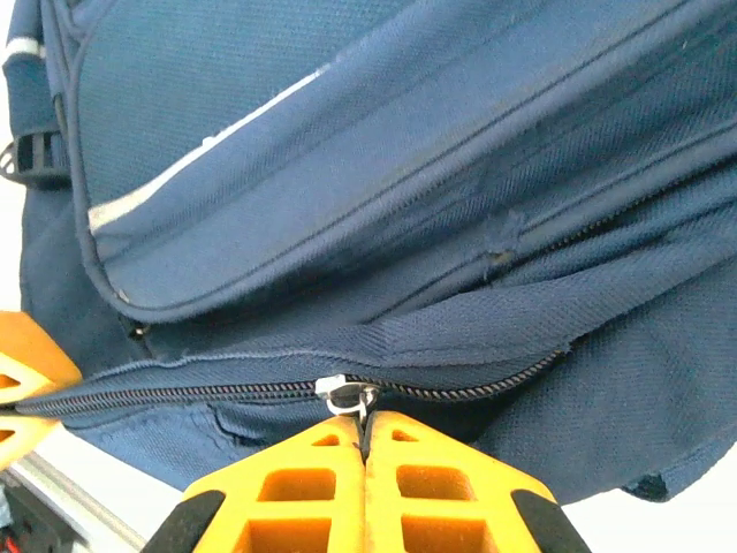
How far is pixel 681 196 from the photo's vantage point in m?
0.087

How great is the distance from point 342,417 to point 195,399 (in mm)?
41

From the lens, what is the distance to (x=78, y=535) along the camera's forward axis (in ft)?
1.109

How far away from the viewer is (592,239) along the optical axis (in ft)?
0.302

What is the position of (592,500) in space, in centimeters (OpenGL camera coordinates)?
(8.4, -8.6, -16.9)

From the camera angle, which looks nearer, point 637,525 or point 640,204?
point 640,204

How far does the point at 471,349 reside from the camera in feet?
0.295

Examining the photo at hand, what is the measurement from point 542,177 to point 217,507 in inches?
3.23

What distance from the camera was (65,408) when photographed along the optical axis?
123mm

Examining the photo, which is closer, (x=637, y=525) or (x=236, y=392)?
(x=236, y=392)

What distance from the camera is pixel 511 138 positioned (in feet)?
0.286

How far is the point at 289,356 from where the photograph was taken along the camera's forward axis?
0.319ft

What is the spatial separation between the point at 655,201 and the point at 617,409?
0.043 m

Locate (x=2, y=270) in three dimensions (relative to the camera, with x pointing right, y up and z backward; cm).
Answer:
(-32.2, 0.4, -39.0)

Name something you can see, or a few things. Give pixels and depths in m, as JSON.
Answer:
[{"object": "slider", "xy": [332, 385], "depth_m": 0.093}]

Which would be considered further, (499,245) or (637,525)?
(637,525)

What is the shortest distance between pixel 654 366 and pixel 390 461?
0.060 m

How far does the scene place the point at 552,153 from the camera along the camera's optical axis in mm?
90
